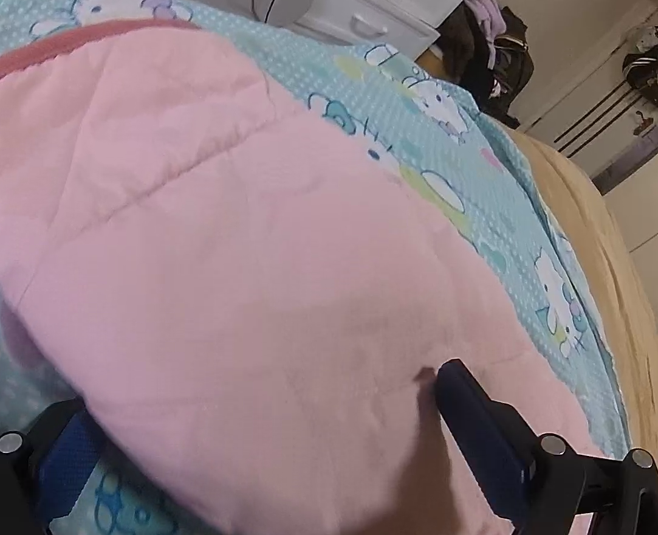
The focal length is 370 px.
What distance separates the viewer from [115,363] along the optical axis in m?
0.067

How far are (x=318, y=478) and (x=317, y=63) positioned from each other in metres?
0.261

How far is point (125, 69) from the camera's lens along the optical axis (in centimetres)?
10.3

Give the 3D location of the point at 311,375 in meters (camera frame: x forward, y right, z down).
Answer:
(0.088, -0.004, 0.026)

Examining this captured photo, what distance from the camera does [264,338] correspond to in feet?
0.287

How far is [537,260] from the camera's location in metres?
0.300

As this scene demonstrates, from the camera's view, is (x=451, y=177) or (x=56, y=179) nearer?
(x=56, y=179)

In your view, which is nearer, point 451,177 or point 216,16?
point 216,16

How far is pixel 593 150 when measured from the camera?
2130mm

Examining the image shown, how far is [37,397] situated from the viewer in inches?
2.71

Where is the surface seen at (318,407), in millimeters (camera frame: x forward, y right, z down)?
(85, -2, 33)

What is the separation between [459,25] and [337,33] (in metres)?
0.473

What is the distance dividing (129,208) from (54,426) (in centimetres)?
5.6

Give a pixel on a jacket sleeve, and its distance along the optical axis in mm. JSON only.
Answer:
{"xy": [186, 215], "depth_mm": 92}

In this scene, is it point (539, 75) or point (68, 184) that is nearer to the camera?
point (68, 184)

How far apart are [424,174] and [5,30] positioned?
272 millimetres

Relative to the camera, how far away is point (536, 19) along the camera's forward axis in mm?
1623

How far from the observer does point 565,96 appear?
236.7 centimetres
